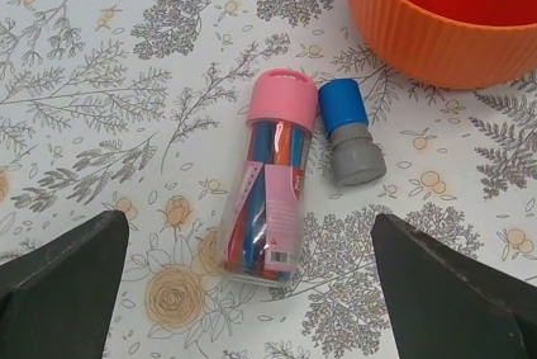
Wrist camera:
To touch the blue cap at pixel [341, 97] and then the orange cup, should the gripper travel to the left or right?

right

If a divider were set up midway between the orange cup and the blue cap at pixel [341, 97], which compartment would the blue cap at pixel [341, 97] end up in, from the camera's view: left or right?

left

